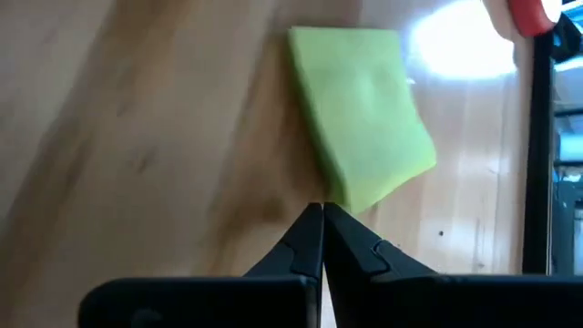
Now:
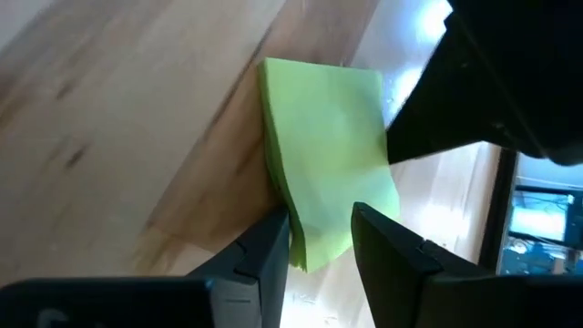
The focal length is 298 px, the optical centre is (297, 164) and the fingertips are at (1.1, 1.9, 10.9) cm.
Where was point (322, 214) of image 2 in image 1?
[359, 168]
